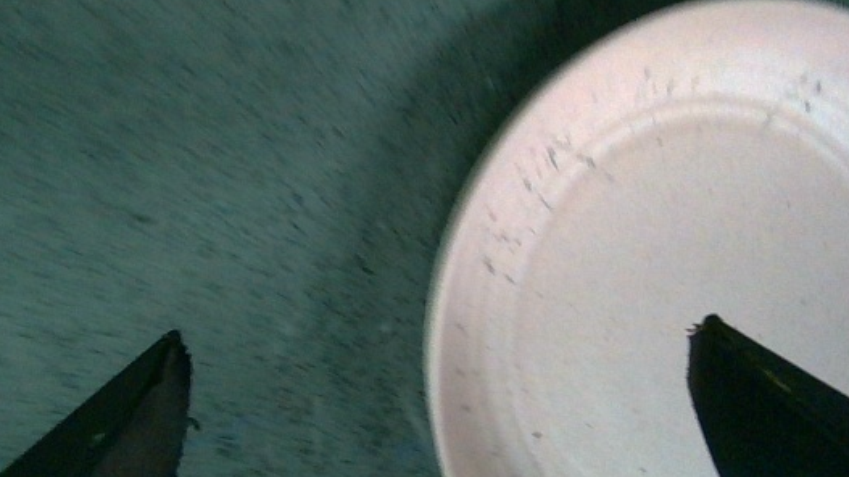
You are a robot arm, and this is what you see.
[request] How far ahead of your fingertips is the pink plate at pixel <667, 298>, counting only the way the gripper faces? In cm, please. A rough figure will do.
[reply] 11 cm
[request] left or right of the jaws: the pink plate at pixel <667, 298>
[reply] Right
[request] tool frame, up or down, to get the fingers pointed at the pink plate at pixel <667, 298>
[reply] Down
